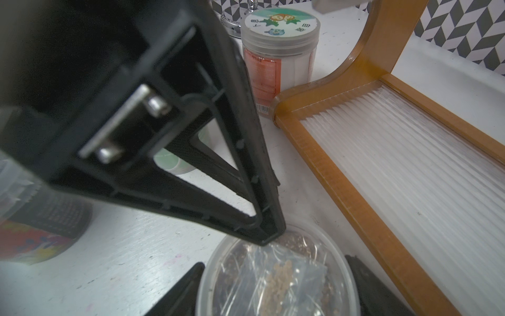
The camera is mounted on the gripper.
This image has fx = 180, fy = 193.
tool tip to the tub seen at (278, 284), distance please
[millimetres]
~9 millimetres.
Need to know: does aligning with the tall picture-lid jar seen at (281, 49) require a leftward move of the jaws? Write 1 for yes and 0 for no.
0
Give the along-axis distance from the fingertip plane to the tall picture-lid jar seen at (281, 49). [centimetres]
~13.9 centimetres.
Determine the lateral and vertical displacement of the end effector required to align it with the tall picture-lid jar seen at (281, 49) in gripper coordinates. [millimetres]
13 millimetres right; 104 millimetres up.
